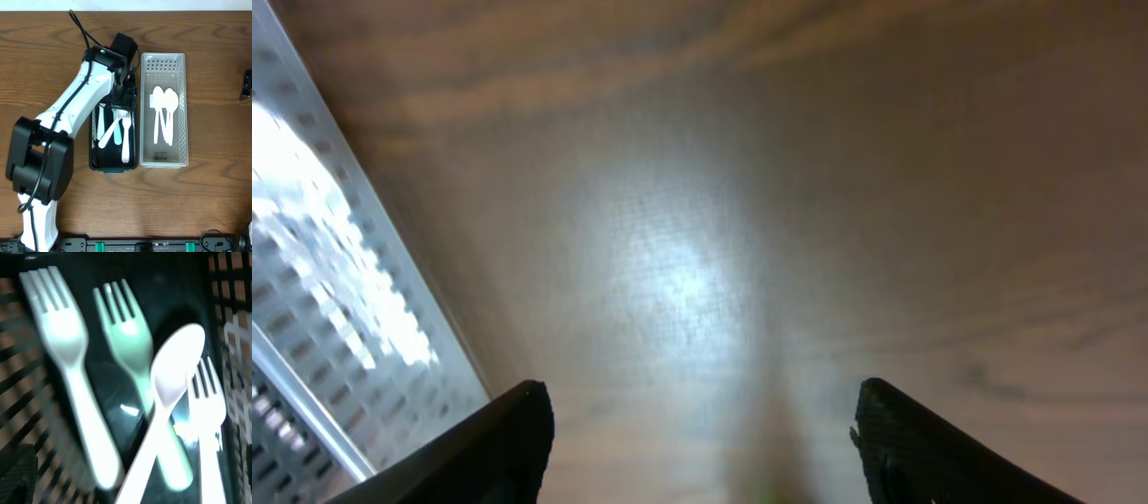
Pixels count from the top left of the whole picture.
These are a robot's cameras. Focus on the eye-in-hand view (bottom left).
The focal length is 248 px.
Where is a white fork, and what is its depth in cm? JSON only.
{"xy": [73, 361], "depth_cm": 15.2}
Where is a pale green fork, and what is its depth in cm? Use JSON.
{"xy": [129, 344], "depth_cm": 15.3}
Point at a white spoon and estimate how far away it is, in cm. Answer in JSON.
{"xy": [170, 375], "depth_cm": 14.8}
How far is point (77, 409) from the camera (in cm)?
16.3
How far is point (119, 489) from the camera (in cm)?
19.2
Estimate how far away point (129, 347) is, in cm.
15.3
